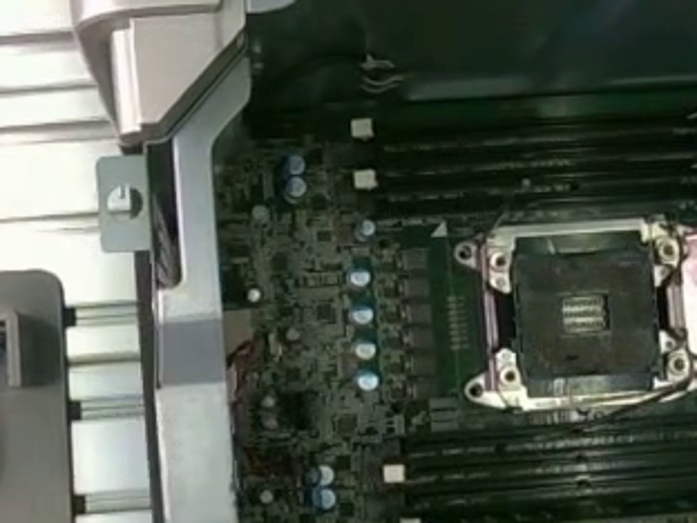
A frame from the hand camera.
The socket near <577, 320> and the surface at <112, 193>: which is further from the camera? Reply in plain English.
I'd go with the socket near <577, 320>.
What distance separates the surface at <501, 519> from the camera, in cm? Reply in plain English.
35.9cm.
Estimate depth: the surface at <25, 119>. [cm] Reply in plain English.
Close to 37.3cm.
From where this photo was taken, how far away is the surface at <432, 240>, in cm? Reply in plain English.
37.2cm.
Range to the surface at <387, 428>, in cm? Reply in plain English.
I'd estimate 35.9cm.
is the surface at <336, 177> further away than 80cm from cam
No
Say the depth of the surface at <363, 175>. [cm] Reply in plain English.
I'd say 35.4cm.
